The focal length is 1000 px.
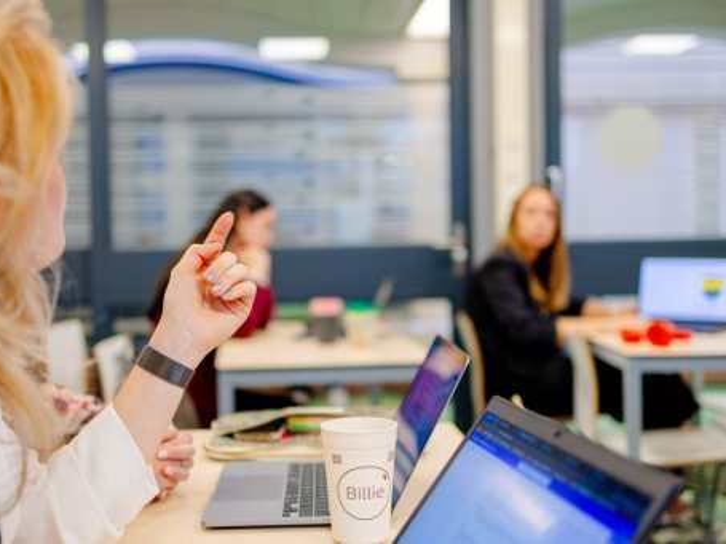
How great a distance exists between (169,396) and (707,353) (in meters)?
2.59

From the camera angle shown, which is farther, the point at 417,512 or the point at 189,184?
the point at 189,184

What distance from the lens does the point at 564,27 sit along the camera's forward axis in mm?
5115

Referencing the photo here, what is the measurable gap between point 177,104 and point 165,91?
0.09 meters

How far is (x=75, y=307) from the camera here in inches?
202

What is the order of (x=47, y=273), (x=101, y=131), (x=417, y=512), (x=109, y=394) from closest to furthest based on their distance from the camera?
(x=417, y=512)
(x=47, y=273)
(x=109, y=394)
(x=101, y=131)

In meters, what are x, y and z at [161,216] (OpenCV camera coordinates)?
(-1.06, -0.29, 5.24)

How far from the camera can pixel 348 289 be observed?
17.0 ft

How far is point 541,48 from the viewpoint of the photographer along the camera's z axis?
16.6 feet

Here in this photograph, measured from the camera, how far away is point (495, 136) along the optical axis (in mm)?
5116

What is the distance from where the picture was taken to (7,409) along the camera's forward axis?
3.00 feet

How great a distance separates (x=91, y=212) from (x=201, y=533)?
3.99 meters

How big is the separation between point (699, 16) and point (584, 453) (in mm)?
4742

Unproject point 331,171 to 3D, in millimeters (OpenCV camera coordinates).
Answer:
(-171, -538, 5357)

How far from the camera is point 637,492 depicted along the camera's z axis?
2.41 ft

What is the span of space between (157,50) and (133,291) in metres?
1.26

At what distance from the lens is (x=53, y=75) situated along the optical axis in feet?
2.78

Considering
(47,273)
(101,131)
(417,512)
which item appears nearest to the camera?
(417,512)

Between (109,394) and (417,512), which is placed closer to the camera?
(417,512)

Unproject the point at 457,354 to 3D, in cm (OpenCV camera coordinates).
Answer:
(13, 11, 137)

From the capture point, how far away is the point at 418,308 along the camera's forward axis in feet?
17.4

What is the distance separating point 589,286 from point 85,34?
9.38 ft

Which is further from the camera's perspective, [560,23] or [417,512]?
[560,23]
